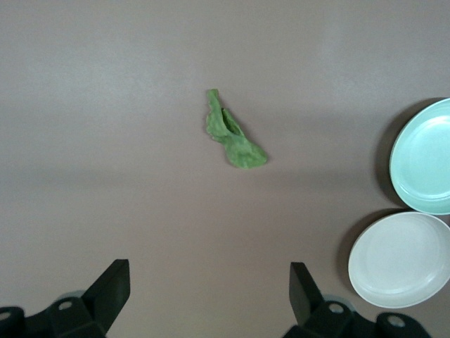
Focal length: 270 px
Depth aside, aligning with the lettuce located at (232, 129) needs a move of 1.8 cm to the right and 10.5 cm up.
Along the gripper's pointing direction, the lettuce located at (232, 129) lies ahead of the fingertips by 27.5 cm.
